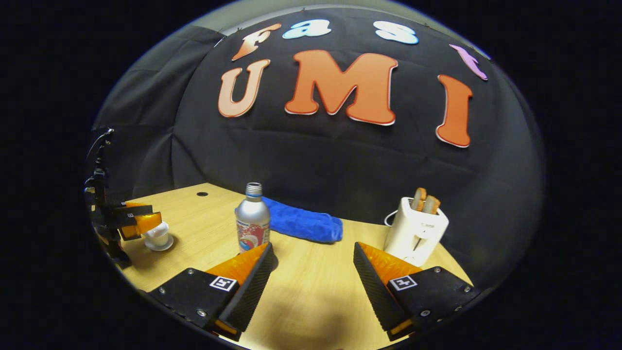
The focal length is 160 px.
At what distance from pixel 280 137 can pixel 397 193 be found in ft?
1.661

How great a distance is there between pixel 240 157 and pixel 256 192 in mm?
458

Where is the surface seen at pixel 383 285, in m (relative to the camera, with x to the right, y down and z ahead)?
(0.044, 0.075, 0.067)

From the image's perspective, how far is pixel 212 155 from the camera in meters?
0.596

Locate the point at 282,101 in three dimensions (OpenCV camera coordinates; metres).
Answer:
(-0.114, -0.339, 0.526)

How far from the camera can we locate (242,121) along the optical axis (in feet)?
1.870

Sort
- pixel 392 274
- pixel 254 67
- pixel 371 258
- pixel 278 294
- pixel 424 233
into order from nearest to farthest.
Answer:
pixel 392 274 → pixel 371 258 → pixel 278 294 → pixel 424 233 → pixel 254 67

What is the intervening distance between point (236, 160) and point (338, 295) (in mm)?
659

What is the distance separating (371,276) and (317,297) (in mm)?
221

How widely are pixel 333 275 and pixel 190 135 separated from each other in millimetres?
805

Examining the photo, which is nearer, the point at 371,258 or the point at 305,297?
the point at 371,258

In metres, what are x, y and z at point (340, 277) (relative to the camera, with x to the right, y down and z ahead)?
(0.063, 0.247, 0.274)

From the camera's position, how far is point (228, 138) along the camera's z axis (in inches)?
23.17

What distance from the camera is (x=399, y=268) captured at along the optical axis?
83 millimetres

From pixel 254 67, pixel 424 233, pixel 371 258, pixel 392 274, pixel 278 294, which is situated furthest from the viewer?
pixel 254 67

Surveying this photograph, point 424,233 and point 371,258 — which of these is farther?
point 424,233

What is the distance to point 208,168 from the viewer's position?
614 mm

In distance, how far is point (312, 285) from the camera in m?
0.244

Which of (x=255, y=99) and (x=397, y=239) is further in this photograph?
(x=255, y=99)

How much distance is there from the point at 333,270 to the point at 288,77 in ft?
2.436

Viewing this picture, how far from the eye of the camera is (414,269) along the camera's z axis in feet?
0.252

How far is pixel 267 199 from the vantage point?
2.001 ft

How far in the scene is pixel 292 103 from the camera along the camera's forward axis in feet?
1.714
